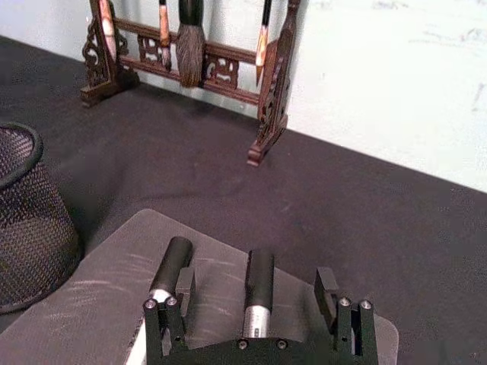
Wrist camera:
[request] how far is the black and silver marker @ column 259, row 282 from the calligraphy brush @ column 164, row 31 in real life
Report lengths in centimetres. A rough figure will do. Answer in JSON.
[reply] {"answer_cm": 29}
